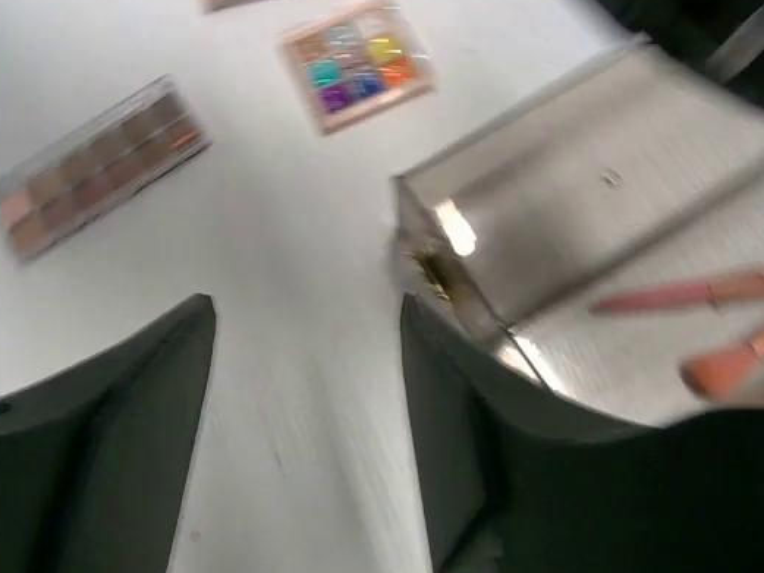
Which direction word would guide someone correctly about where the brown palette at (81, 178) is relative to the multicoloured palette at (357, 65), left or right? Answer in JSON.
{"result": "left"}
Which has fewer pixel columns between it and the image's left edge: the brown palette at (81, 178) or the multicoloured palette at (357, 65)? Answer in JSON.
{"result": "the brown palette"}
In a Cartesian frame with y pointing up over the image, would subtracting the y of the brown palette at (81, 178) from the y of the multicoloured palette at (357, 65) give a positive or negative number? Answer in JSON.
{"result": "positive"}
Sweeping a ruler's edge top-to-bottom across the picture, which object does it meet first, the brown palette at (81, 178) or the multicoloured palette at (357, 65)? Answer in JSON.
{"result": "the multicoloured palette"}
